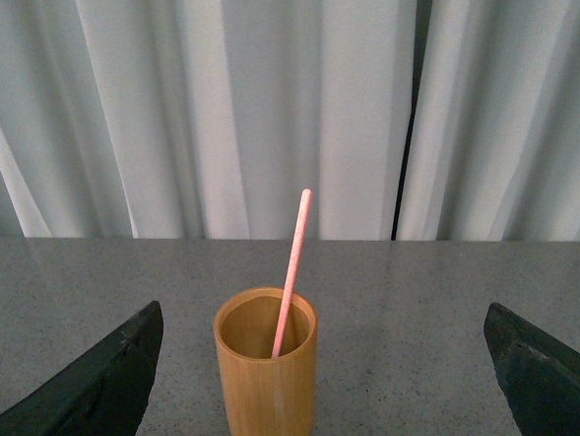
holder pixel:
(265, 371)
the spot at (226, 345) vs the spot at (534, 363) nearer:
The spot at (534, 363)
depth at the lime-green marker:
No lime-green marker visible
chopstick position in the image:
(292, 269)
